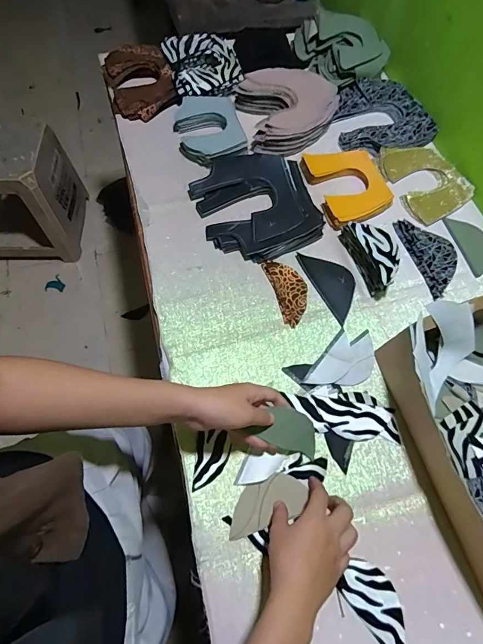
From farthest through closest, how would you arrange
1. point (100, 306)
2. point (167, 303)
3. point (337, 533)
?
1. point (100, 306)
2. point (167, 303)
3. point (337, 533)

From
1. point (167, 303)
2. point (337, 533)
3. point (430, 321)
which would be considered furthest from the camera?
point (167, 303)

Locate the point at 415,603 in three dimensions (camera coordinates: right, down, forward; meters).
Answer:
(0.194, 0.311, 0.476)

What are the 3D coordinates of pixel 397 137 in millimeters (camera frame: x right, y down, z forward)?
(296, -352, 710)

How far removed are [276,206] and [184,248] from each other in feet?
0.55

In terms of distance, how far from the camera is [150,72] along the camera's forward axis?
2.426 ft

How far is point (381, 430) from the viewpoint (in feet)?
1.77

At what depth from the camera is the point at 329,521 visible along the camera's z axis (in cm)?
44.8

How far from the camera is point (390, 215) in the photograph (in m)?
0.67

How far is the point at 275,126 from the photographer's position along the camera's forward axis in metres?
0.67

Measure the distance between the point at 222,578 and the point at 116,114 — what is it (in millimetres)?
774

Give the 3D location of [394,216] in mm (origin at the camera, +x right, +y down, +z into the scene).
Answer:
(264, -185, 664)

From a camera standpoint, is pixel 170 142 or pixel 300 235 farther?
pixel 170 142

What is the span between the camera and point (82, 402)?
375mm

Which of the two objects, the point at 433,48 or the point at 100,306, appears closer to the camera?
the point at 433,48

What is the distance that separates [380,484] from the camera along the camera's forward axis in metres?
0.52

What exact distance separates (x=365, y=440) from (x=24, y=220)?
4.595 feet

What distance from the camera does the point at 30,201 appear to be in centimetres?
108.7

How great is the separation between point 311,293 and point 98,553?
0.42 meters

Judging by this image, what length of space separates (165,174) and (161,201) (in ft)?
0.21

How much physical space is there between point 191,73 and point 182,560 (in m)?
1.11

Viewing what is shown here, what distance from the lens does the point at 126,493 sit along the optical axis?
515 millimetres

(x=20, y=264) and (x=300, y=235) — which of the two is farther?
(x=20, y=264)
